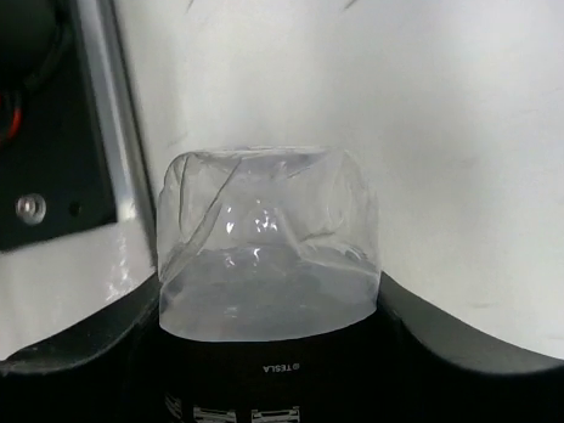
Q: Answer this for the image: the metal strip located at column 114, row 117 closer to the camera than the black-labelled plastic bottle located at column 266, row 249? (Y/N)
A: N
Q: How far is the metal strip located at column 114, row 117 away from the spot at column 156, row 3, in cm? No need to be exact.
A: 6 centimetres
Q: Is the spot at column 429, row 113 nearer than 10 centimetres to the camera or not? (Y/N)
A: N
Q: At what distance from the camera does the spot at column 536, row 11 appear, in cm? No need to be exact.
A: 20 centimetres
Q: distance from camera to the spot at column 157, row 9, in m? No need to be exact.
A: 0.21 metres
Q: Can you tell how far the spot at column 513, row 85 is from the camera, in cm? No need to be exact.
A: 20 centimetres
